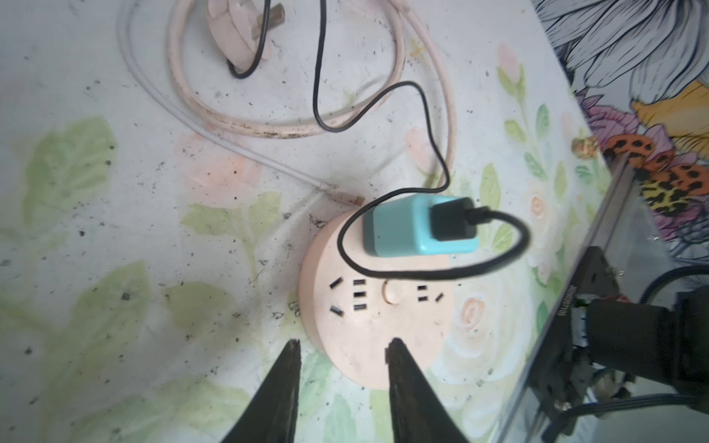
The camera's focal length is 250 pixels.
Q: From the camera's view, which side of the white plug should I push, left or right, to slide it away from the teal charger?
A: right
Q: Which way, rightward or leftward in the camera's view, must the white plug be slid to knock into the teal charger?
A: rightward
